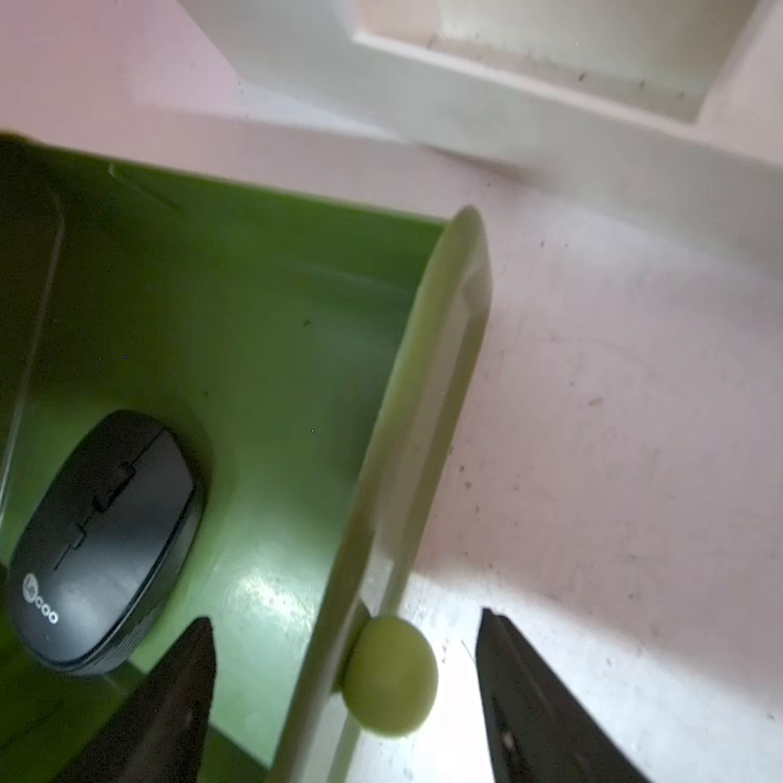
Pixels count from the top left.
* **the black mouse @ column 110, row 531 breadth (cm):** 6.5
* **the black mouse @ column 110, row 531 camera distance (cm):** 16.9
